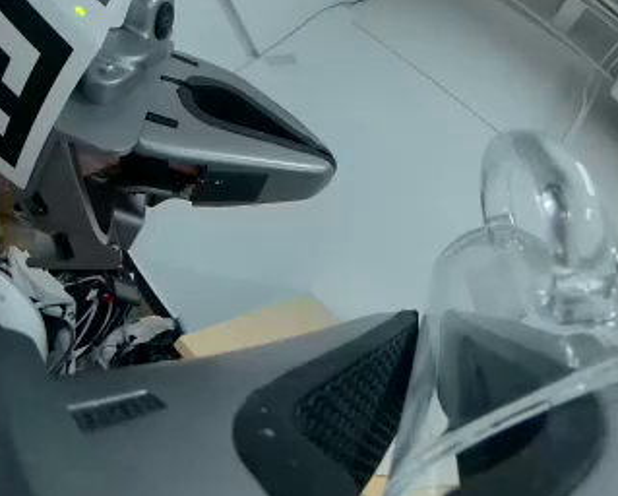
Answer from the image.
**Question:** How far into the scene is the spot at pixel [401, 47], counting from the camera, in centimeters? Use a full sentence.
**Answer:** The spot at pixel [401, 47] is at a depth of 150.3 cm.

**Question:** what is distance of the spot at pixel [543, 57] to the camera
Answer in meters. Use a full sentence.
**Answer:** The estimated depth of the spot at pixel [543, 57] from the camera is 1.230 m.

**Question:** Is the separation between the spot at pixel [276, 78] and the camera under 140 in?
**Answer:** yes

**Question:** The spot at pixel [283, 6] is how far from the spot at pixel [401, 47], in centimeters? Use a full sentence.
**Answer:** The spot at pixel [401, 47] and the spot at pixel [283, 6] are 78.0 cm apart.

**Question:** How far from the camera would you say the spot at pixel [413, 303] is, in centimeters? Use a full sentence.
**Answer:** Along the camera's viewing axis, the spot at pixel [413, 303] is 142.3 cm out.

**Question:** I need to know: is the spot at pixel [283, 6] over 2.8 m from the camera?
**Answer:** no

